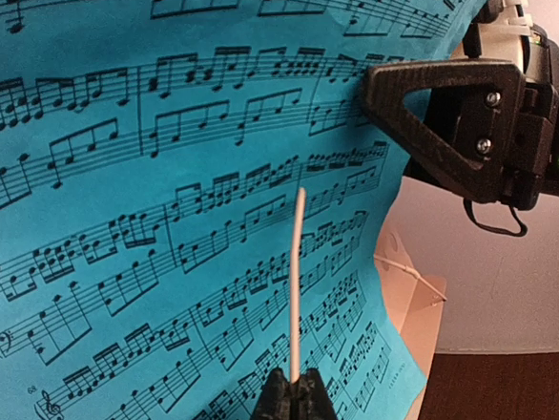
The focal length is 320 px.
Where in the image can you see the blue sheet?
(168, 217)

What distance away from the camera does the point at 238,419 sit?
10.9 centimetres

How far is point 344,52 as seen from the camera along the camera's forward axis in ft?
0.30

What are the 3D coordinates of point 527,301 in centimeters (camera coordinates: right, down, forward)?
(58.9, 21.4, 58.3)

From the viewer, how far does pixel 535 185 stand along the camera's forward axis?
0.12 m

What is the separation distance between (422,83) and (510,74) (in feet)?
0.17

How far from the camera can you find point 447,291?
0.72 meters

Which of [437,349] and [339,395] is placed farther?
[437,349]

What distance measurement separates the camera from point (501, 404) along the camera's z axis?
472mm

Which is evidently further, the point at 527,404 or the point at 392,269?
the point at 527,404

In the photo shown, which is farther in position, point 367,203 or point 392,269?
point 392,269

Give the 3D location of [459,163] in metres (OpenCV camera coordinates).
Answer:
(0.072, -0.019, 0.115)

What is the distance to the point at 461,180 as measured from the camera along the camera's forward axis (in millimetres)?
117

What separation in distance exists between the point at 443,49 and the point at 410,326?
222 millimetres

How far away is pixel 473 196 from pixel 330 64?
0.273 ft

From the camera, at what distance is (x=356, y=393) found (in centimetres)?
14.7

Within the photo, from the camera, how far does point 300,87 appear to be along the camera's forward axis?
9.1 centimetres

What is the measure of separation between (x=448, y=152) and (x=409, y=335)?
0.19 m
